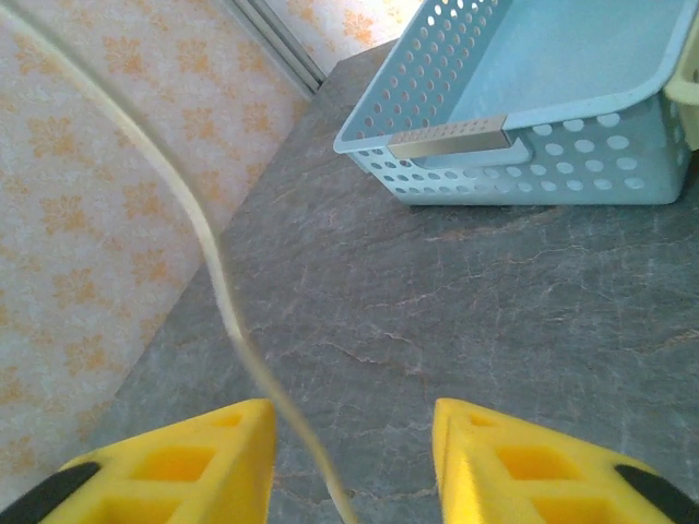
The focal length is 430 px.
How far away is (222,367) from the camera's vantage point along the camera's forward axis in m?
0.402

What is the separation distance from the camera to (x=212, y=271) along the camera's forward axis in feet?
1.754

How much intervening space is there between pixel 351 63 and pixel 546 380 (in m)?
0.563

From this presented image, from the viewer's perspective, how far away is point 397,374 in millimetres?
271

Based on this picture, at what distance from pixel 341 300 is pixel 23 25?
1.643 ft

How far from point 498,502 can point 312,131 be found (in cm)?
57.1

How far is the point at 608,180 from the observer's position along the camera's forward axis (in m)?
0.219

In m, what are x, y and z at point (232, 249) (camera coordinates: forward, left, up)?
(0.536, 0.153, 0.011)

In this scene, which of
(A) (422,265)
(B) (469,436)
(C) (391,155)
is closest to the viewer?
(B) (469,436)

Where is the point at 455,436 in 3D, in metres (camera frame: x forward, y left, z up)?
(0.075, -0.018, -0.031)

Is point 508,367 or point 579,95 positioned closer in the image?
point 508,367

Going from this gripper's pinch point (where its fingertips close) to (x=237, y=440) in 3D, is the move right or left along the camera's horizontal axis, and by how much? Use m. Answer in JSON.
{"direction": "left", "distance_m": 0.020}

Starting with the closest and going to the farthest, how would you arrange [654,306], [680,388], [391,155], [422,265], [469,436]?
1. [469,436]
2. [680,388]
3. [654,306]
4. [391,155]
5. [422,265]

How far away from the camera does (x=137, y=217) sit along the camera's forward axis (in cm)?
58.6

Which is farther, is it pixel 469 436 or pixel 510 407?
pixel 510 407

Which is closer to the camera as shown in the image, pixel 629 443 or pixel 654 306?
pixel 629 443

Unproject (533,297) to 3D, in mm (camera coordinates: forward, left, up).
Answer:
(241, -102, -22)

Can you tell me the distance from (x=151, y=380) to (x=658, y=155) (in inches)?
19.64

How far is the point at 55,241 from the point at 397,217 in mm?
443

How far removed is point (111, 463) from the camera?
0.209 ft

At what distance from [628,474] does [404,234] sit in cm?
28.7

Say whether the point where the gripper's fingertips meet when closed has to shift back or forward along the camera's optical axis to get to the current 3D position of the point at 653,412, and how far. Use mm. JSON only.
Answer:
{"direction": "forward", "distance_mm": 85}

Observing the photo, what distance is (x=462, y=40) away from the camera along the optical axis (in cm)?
38.9

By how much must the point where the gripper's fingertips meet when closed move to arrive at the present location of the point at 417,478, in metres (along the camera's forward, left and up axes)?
(0.132, -0.034, -0.082)

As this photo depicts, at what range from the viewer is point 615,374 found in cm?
19.4

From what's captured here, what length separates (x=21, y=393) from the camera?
52.1 cm

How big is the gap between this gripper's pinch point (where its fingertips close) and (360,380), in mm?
200
